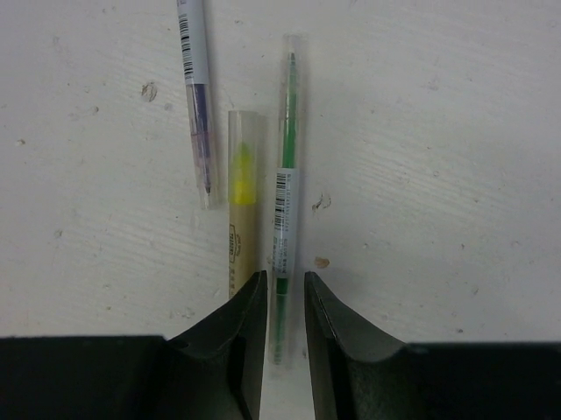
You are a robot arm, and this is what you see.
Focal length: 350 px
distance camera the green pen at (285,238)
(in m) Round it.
approx. 0.15 m
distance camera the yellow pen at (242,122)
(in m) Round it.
approx. 0.14 m
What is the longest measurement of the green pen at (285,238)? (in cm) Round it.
approx. 15 cm
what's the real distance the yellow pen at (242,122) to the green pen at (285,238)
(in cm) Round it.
approx. 5 cm
